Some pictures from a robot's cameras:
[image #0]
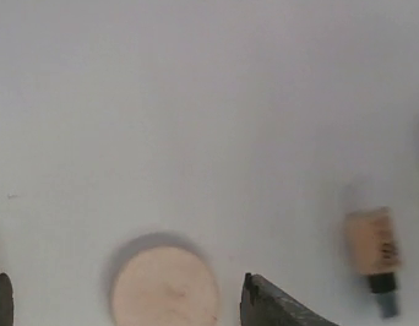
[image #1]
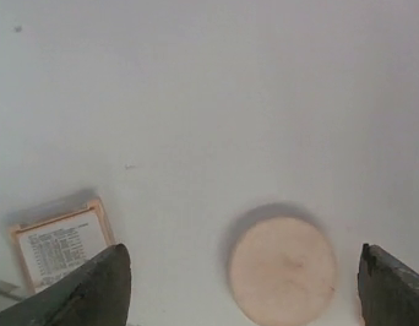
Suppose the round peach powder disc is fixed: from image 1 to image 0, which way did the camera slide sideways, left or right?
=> Right
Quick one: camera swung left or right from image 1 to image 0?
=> Right
